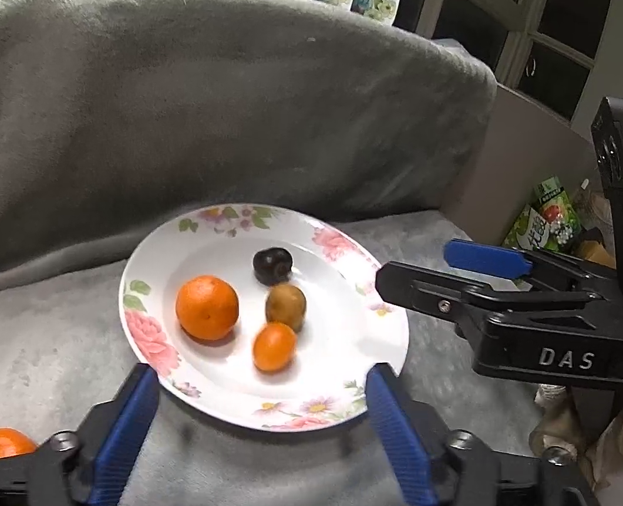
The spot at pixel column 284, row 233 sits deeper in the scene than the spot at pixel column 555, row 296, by 6.7 inches.
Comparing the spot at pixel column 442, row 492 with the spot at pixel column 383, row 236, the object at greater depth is the spot at pixel column 383, row 236.
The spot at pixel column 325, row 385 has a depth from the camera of 7.6 inches.
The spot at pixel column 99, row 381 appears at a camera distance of 6.5 inches.
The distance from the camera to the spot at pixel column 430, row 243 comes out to 14.4 inches.
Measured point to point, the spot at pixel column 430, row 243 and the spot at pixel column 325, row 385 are 8.8 inches apart.
